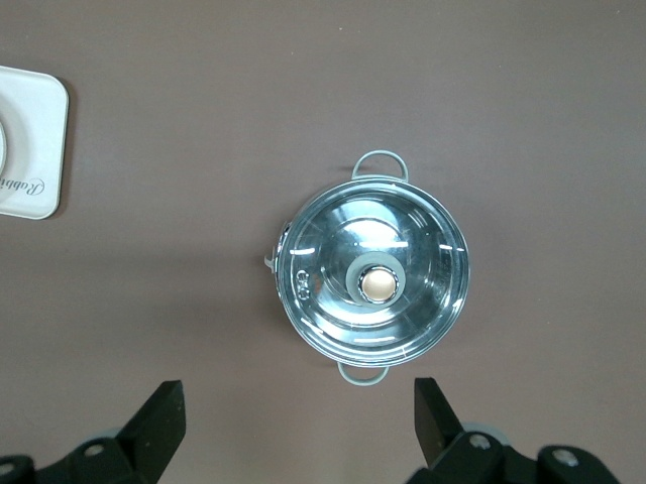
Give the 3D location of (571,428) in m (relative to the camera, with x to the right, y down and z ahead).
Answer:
(0.412, 0.309, 0.648)

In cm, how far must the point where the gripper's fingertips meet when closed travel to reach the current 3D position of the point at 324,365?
49.5

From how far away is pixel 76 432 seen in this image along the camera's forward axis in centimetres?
65.2

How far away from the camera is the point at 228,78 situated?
1.926ft

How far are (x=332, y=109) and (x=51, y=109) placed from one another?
0.427m

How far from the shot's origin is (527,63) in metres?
0.582

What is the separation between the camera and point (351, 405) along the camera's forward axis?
0.645 m

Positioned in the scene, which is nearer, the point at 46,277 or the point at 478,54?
the point at 478,54

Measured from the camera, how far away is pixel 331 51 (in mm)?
582

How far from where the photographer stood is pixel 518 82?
1.921ft

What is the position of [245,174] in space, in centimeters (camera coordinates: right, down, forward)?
(-12.3, -10.6, 60.4)

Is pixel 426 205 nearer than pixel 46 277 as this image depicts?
Yes

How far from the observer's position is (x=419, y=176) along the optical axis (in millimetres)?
603

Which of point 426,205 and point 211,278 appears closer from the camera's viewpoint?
point 426,205

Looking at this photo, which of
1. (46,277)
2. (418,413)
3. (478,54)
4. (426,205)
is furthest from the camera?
(46,277)

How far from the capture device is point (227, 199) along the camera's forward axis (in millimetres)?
609

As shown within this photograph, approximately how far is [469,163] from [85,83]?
0.600m

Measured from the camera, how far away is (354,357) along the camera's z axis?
51.1cm

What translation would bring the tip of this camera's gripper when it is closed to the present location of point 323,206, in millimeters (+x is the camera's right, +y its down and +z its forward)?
(8, -107, 327)

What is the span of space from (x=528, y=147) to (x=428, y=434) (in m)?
0.584

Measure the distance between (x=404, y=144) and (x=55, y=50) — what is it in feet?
1.792

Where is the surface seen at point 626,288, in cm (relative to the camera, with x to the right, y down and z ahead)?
(48.3, 7.3, 62.1)

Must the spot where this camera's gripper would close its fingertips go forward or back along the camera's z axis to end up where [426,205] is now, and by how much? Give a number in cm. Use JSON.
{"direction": "forward", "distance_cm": 33.7}

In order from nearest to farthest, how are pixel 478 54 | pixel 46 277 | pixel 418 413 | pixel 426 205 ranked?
pixel 418 413 → pixel 426 205 → pixel 478 54 → pixel 46 277

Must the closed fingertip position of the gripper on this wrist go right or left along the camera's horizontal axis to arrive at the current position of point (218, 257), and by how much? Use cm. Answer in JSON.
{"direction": "left", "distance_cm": 15.9}

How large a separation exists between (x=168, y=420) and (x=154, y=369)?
0.575m

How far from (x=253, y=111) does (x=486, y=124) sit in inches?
13.95
